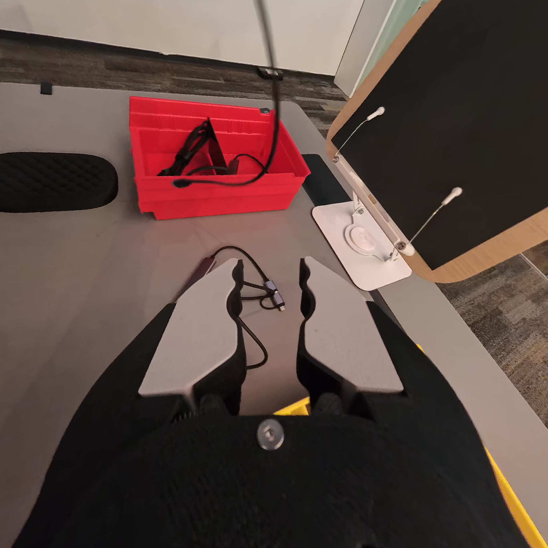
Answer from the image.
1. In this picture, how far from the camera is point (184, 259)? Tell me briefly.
Roughly 39.0 centimetres.
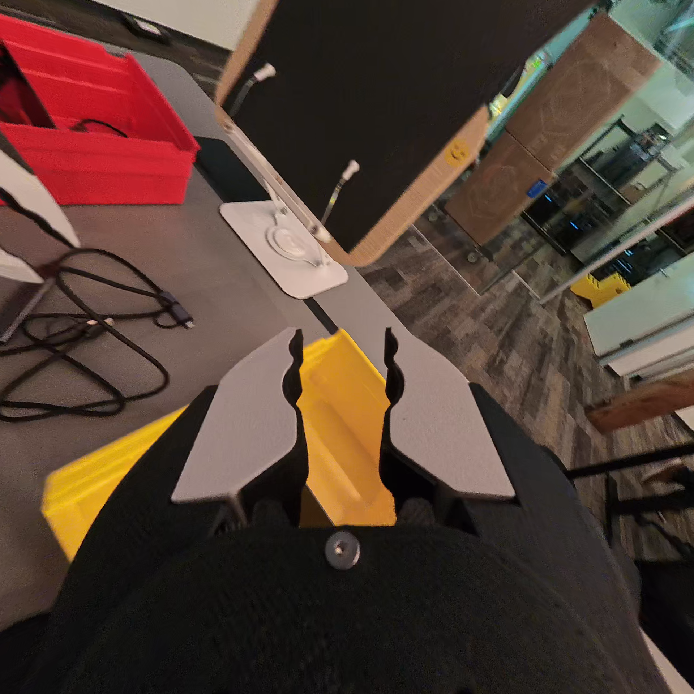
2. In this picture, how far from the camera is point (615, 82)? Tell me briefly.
Roughly 192.9 centimetres.
